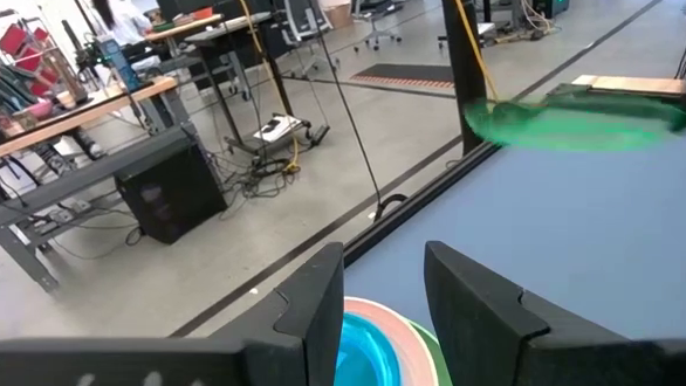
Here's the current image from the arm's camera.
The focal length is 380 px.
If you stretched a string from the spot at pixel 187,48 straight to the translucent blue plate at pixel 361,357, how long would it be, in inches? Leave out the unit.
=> 112.8
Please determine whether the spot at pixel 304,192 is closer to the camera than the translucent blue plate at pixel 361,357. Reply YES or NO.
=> NO
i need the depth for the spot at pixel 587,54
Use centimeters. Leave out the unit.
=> 327.8
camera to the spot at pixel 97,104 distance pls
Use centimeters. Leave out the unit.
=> 212.4
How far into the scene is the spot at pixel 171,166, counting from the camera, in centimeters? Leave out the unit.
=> 215.1
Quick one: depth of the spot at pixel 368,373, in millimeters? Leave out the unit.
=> 307
